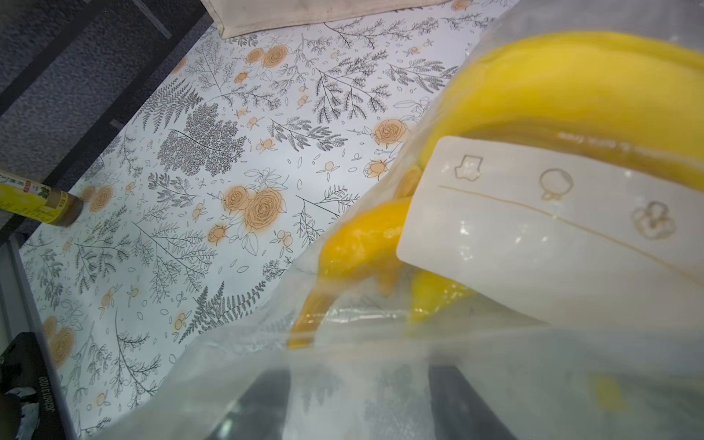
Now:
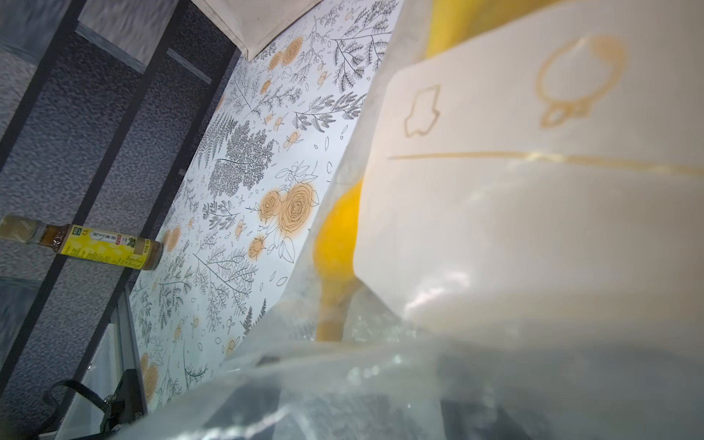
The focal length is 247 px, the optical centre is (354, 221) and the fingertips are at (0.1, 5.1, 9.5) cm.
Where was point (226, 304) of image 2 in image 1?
[176, 280]
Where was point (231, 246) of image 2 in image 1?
[186, 226]
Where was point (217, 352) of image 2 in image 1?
[163, 322]
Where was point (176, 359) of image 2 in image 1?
[104, 326]
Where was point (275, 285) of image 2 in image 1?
[235, 271]
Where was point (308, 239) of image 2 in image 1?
[275, 240]
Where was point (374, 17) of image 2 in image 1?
[355, 71]
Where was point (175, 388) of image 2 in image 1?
[102, 353]
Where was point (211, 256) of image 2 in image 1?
[159, 230]
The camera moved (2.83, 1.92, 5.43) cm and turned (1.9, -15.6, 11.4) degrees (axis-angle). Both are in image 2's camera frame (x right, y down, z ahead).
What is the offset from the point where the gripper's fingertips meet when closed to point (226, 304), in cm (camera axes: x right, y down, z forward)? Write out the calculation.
Same point in image 1: (176, 280)
Lens distortion: small
With the camera's turn undone = (176, 280) rotated by (-1.9, 15.6, -11.4) degrees = (275, 304)
Shift in x = 275 - 226 = 49 px
Pixels from centre = 275 - 354 = -79 px
Depth = (focal length × move right - pixels from centre × move ahead) / shift = (247 × 2.83 - (-79) × 5.43) / 49 = (699.01 - (-428.97)) / 49 = 1127.98 / 49 = 23.0 cm
Right of the camera ≈ -12.0 cm
Down from the camera ≈ 7.2 cm
Offset = (right, down, depth) - fingertips = (-12.0, 7.2, 23.0) - (0.1, 5.1, 9.5) = (-12.1, 2.1, 13.5) cm
Between the fingers? no
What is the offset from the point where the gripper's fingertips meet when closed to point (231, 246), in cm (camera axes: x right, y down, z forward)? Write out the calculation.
Same point in image 1: (186, 226)
Lens distortion: small
With the camera's turn undone = (186, 226) rotated by (-1.9, 15.6, -11.4) degrees = (274, 256)
Shift in x = 274 - 231 = 43 px
Pixels from centre = 274 - 354 = -80 px
Depth = (focal length × move right - pixels from centre × move ahead) / shift = (247 × 2.83 - (-80) × 5.43) / 43 = (699.01 - (-434.4)) / 43 = 1133.41 / 43 = 26.4 cm
Right of the camera ≈ -13.3 cm
Down from the camera ≈ 2.5 cm
Offset = (right, down, depth) - fingertips = (-13.3, 2.5, 26.4) - (0.1, 5.1, 9.5) = (-13.4, -2.6, 16.9) cm
Between the fingers? no
